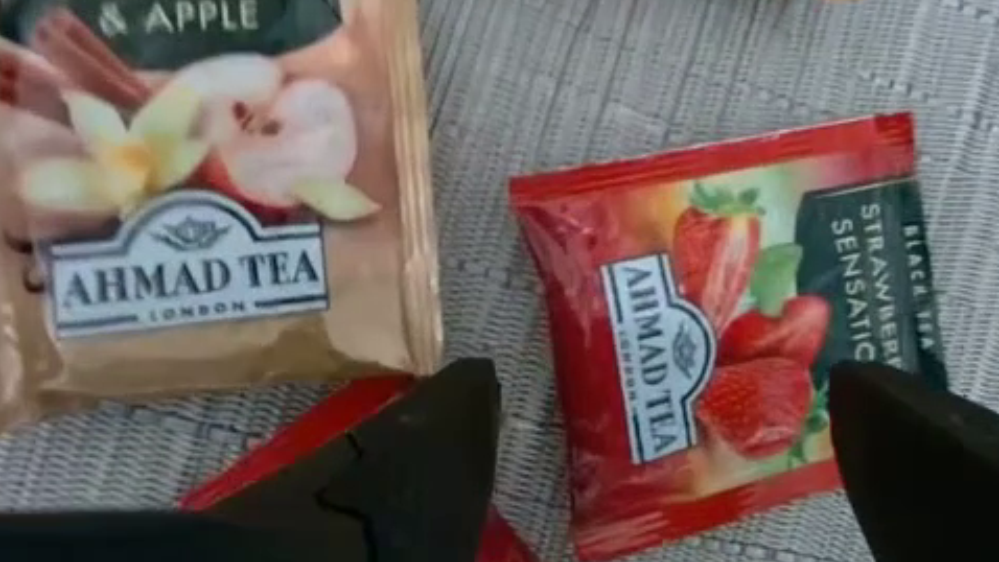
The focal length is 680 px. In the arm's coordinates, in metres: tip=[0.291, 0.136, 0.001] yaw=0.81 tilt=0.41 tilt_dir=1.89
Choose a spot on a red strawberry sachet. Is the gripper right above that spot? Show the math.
Red strawberry sachet: pixel (732, 326)
Going straight down, the gripper lands at: (662, 370)
Gap right in the picture ≈ 0.013 m
Gap up in the picture ≈ 0.007 m
Picture right, in the arm's axes = (cos(yaw), sin(yaw)) = (cos(0.81), sin(0.81)) = (0.689, 0.724)
Picture up, in the arm's axes = (-sin(yaw), cos(yaw)) = (-0.724, 0.689)
Move = gap right × picture right + gap up × picture up = 0.013 × (0.689, 0.724) + 0.007 × (-0.724, 0.689) = (0.004, 0.014) m
Target = tip + move = (0.291, 0.136) + (0.004, 0.014) = (0.295, 0.150) m
Distance to move = √(0.004² + 0.014²) = 0.015 m
Lined up (within 0.02 m)? 0.015 < 0.02, so yes
